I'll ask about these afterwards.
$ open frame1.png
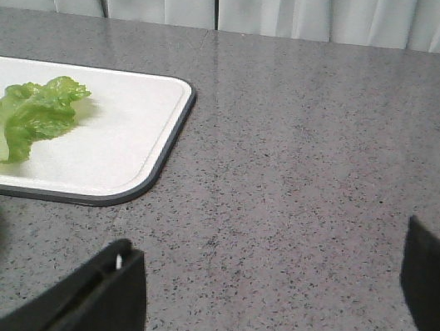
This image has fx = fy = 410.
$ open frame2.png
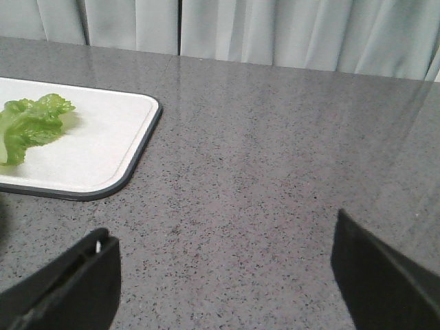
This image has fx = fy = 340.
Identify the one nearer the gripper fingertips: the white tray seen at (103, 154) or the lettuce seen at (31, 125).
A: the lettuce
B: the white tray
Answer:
B: the white tray
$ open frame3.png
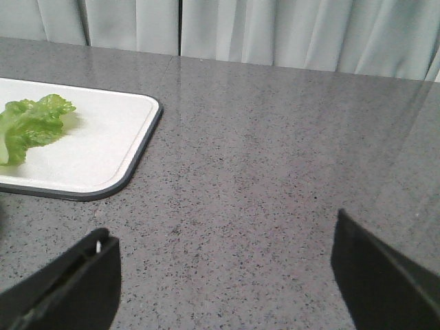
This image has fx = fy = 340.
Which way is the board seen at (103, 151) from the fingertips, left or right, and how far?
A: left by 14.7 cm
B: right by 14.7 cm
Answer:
A: left by 14.7 cm
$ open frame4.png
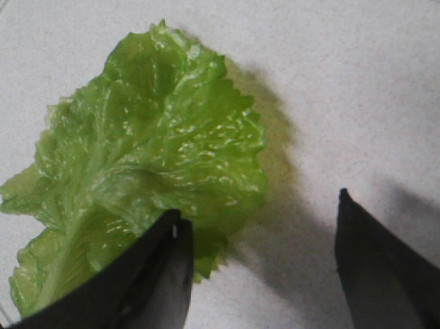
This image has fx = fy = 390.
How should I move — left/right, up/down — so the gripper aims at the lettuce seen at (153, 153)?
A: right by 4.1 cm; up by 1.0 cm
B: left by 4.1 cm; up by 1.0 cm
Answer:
B: left by 4.1 cm; up by 1.0 cm
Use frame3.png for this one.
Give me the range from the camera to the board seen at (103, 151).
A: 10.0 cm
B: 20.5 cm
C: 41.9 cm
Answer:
C: 41.9 cm
